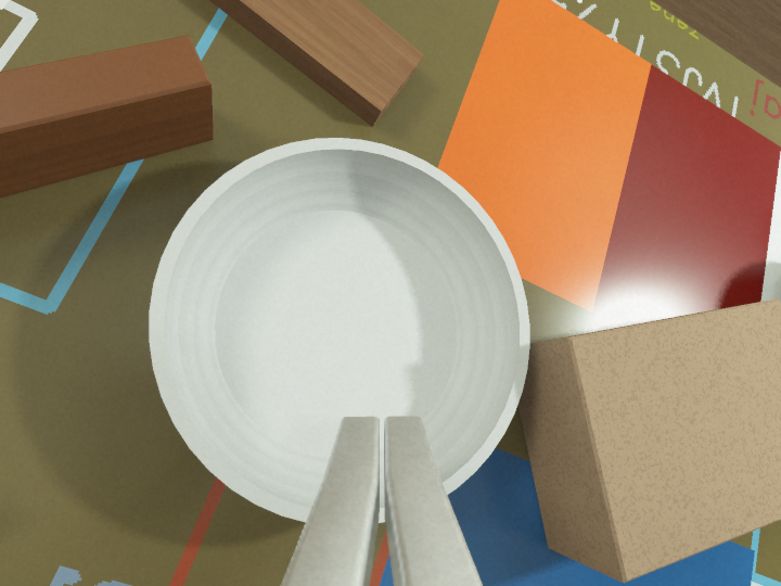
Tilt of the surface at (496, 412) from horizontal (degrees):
83
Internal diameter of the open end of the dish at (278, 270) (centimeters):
10.2
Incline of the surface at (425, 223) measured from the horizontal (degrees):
47
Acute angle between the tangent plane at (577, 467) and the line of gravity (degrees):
0
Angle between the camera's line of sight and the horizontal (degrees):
69
